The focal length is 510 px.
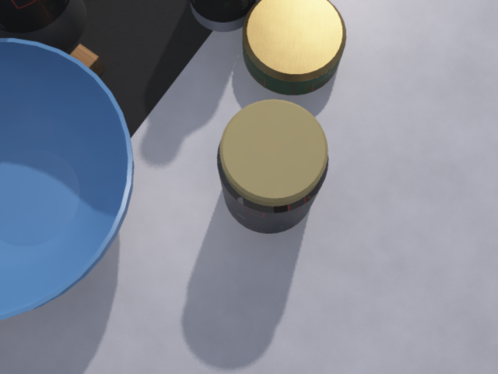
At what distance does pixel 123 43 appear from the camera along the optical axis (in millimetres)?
451

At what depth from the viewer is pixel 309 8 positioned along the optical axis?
420mm

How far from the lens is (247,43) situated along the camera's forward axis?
1.356 ft

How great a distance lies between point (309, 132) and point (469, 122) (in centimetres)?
18.7

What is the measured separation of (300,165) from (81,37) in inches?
10.08

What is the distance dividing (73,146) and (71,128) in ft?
0.048

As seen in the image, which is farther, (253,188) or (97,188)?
(97,188)

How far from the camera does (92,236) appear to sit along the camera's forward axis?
39.0 centimetres

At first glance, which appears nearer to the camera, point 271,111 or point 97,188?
point 271,111

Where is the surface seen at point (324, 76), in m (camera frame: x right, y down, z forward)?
(0.062, -0.089, 0.418)

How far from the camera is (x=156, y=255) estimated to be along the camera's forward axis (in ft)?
1.328

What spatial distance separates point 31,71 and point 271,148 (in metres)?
0.205

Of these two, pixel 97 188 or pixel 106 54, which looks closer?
pixel 97 188

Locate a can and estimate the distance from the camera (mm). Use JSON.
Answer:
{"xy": [292, 44], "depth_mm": 412}

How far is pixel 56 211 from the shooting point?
409 millimetres

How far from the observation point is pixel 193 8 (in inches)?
17.46

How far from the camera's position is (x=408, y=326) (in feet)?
1.281

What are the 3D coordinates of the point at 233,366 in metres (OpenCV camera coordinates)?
(-0.011, 0.134, 0.384)
